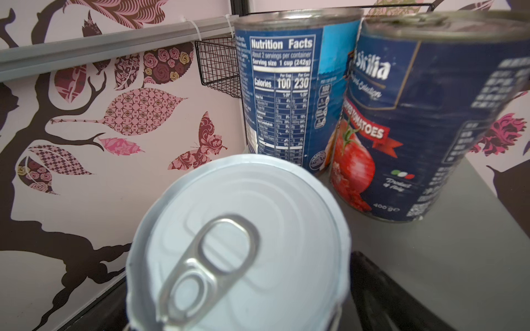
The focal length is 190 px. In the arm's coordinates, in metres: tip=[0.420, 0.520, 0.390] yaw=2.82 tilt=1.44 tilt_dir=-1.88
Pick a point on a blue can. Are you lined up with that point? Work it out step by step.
Blue can: at (295, 46)
Where the gripper would land, going straight down: (257, 284)
Error right in the picture ≈ 0.028 m
Error up in the picture ≈ 0.066 m
Picture right, in the arm's axes = (cos(yaw), sin(yaw)) = (cos(2.82), sin(2.82)) = (-0.949, 0.316)
Picture up, in the arm's axes = (-sin(yaw), cos(yaw)) = (-0.316, -0.949)
Move = error right × picture right + error up × picture up = 0.028 × (-0.949, 0.316) + 0.066 × (-0.316, -0.949) = (-0.047, -0.054) m
Goal = tip + move = (0.420, 0.520) + (-0.047, -0.054) = (0.373, 0.466) m
Length of the move = √((-0.047)² + (-0.054)²) = 0.072 m
Lined up (within 0.02 m)? 0.072 ≥ 0.02, so no
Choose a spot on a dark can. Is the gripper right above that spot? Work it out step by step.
Dark can: at (440, 68)
Where the gripper would land, going straight down: (257, 284)
Error right in the picture ≈ 0.081 m
Error up in the picture ≈ 0.031 m
Picture right, in the arm's axes = (cos(yaw), sin(yaw)) = (cos(2.82), sin(2.82)) = (-0.949, 0.316)
Picture up, in the arm's axes = (-sin(yaw), cos(yaw)) = (-0.316, -0.949)
Move = error right × picture right + error up × picture up = 0.081 × (-0.949, 0.316) + 0.031 × (-0.316, -0.949) = (-0.087, -0.004) m
Goal = tip + move = (0.420, 0.520) + (-0.087, -0.004) = (0.333, 0.516) m
Length of the move = √((-0.087)² + (-0.004)²) = 0.087 m
Lined up (within 0.02 m)? 0.087 ≥ 0.02, so no
